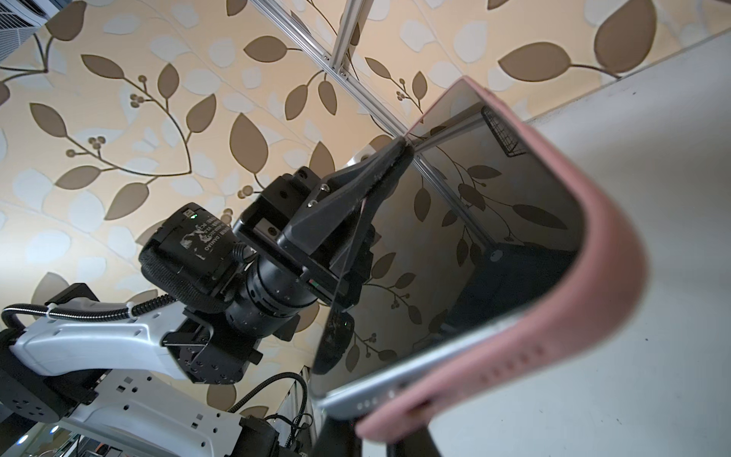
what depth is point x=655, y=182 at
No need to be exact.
26 cm
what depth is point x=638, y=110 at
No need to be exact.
32 cm
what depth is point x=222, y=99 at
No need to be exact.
70 cm
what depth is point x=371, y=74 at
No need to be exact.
73 cm
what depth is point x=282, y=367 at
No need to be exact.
73 cm
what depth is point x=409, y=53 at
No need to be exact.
59 cm
